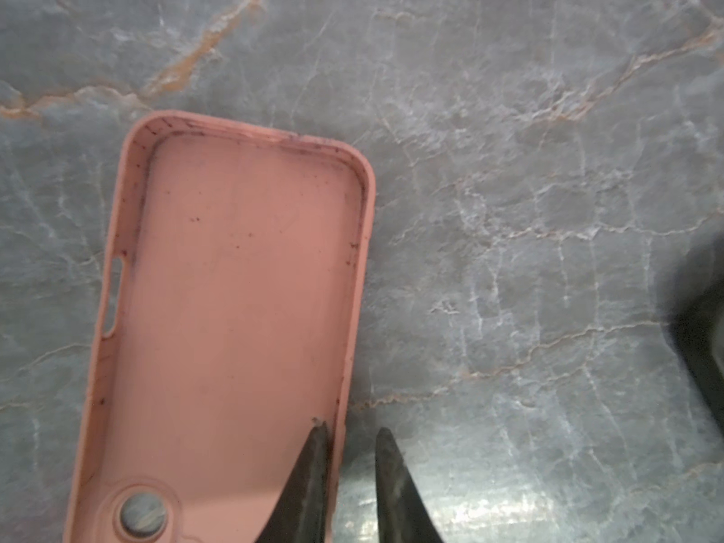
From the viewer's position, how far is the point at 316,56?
101 mm

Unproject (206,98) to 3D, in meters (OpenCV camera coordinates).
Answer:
(-0.052, -0.054, 0.098)

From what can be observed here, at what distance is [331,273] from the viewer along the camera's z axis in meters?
0.10

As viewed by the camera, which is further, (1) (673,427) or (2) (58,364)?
(1) (673,427)

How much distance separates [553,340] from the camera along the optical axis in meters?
0.11

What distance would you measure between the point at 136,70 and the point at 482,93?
0.382 ft

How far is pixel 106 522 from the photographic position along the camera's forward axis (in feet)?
0.31

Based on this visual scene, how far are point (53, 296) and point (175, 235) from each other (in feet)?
0.14

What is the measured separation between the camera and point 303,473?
72 mm

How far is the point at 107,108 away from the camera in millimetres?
95

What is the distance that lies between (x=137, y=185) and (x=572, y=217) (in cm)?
14.7

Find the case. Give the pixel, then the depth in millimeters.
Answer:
[234,306], 97 millimeters

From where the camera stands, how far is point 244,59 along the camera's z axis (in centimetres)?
9.9

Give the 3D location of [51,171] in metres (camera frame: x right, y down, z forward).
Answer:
(-0.100, -0.030, 0.093)

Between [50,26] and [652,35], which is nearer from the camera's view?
[50,26]

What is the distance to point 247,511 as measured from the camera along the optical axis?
0.322 ft

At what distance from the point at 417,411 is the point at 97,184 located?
12.8 centimetres
